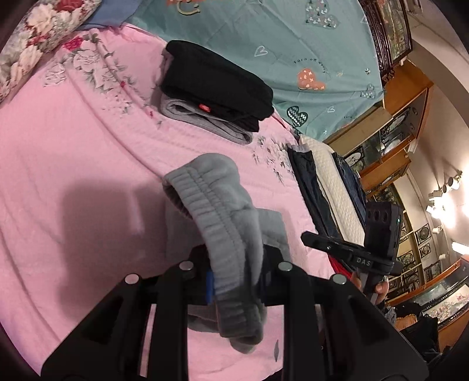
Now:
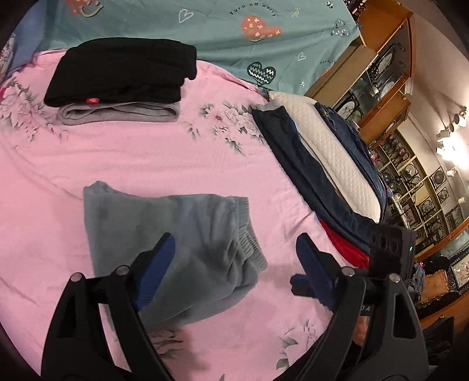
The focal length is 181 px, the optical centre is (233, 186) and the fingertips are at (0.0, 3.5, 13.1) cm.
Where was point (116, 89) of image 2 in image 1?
[228, 108]
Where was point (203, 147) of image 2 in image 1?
[261, 172]
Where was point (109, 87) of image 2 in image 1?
[222, 104]
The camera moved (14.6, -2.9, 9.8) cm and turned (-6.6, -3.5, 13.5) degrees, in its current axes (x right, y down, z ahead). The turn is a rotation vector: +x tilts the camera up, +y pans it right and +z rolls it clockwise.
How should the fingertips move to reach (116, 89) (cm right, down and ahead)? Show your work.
In image 1: (228, 108)
Lens distortion: too large to triangulate
Depth ≈ 20.1 cm
Right of the camera ≈ -17.8 cm
Down from the camera ≈ -14.7 cm
Offset = (right, down, depth) - fingertips = (-17.8, -14.7, 20.1) - (0.0, 3.5, 13.1) = (-17.8, -18.2, 7.0) cm
Would closing now pinch that exact spot? no
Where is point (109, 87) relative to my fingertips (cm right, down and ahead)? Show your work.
In image 1: (222, 104)
Lens distortion: too large to triangulate
Depth ≈ 19.1 cm
Right of the camera ≈ -18.7 cm
Down from the camera ≈ -14.7 cm
Offset = (right, down, depth) - fingertips = (-18.7, -14.7, 19.1) - (0.0, 3.5, 13.1) = (-18.7, -18.2, 6.0) cm
Would closing now pinch that exact spot? no
